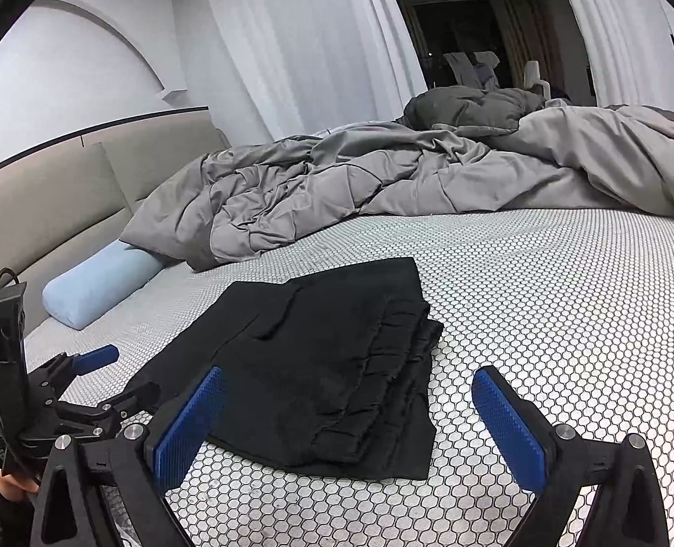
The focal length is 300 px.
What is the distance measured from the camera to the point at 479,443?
16.7cm

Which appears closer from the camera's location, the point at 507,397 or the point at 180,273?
the point at 507,397

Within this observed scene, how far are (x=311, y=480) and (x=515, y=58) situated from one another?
14.884 feet

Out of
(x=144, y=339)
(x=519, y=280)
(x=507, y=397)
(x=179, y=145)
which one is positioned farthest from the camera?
(x=179, y=145)

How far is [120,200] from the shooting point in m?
1.266

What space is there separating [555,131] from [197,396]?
27.82 inches

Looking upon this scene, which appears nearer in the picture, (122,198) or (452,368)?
(452,368)

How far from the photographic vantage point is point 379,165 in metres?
0.725

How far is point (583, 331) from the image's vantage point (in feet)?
0.677

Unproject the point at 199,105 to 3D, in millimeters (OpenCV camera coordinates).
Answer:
(-1287, -1574, 2222)

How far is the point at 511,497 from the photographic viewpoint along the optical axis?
12.2 cm

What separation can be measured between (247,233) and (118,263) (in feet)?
1.673

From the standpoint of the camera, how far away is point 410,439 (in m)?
0.178

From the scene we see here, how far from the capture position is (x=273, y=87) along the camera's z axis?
6.793 feet

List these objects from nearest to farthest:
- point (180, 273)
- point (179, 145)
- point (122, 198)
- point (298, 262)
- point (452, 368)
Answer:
1. point (452, 368)
2. point (298, 262)
3. point (180, 273)
4. point (122, 198)
5. point (179, 145)

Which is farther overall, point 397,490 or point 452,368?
point 452,368

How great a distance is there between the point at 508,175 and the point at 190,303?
71.4cm

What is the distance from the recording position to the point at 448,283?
0.362m

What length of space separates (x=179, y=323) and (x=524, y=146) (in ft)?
2.623

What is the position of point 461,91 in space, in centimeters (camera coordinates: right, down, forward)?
(35.8, -53.7, 69.0)

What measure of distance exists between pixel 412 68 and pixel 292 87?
96.0cm

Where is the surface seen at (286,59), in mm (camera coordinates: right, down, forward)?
(-413, -1715, 1885)

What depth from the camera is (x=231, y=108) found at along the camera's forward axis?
221.3 cm
